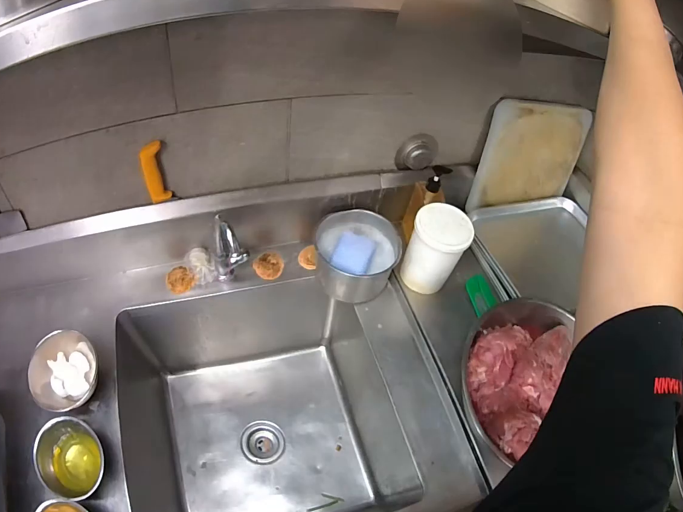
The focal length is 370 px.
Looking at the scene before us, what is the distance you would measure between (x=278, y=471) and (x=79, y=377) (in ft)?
1.829

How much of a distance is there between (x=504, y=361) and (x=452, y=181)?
501 mm

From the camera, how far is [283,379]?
3.411 feet

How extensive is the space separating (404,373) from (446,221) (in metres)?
0.305

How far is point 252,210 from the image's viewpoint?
0.811m

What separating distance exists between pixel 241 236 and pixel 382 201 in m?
0.332

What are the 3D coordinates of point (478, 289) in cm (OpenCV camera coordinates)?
(30.6, 7.5, 78.8)

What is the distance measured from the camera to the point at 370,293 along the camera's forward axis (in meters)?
0.784

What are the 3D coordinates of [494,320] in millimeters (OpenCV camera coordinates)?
(299, 125, 674)

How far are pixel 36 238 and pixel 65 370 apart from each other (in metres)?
0.298

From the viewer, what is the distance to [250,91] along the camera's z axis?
0.582 meters

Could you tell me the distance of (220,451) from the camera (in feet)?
2.812

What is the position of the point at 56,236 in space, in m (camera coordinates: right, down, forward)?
(-0.607, -0.041, 0.621)

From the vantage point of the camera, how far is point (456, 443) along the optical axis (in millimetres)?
604

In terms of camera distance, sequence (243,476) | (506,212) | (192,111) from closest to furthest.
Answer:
(192,111) → (243,476) → (506,212)

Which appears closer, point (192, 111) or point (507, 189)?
point (192, 111)

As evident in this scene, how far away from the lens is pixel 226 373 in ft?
3.412

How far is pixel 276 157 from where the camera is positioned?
71.8 cm

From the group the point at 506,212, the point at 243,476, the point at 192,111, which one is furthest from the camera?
the point at 506,212

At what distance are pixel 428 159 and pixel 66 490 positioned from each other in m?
1.024

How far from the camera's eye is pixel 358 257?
2.458 ft

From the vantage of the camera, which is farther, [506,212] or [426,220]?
[506,212]

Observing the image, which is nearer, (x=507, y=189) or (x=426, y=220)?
(x=426, y=220)
